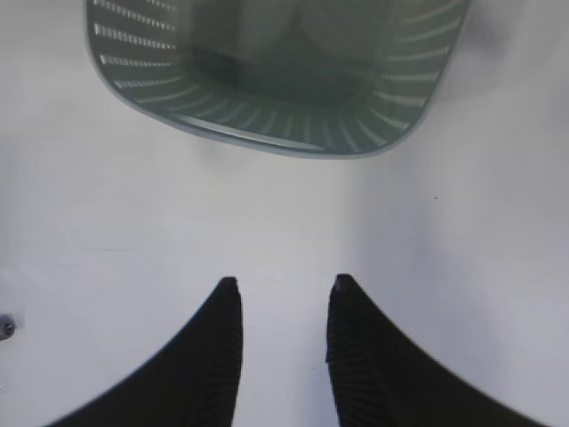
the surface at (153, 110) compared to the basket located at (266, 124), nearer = the surface at (153, 110)
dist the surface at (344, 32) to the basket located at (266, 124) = 8 centimeters
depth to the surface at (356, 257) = 29 centimeters
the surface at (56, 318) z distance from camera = 31 centimeters
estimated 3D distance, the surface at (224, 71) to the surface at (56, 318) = 20 centimeters
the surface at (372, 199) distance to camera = 28 centimeters
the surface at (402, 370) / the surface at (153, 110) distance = 15 centimeters
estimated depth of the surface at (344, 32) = 26 centimeters
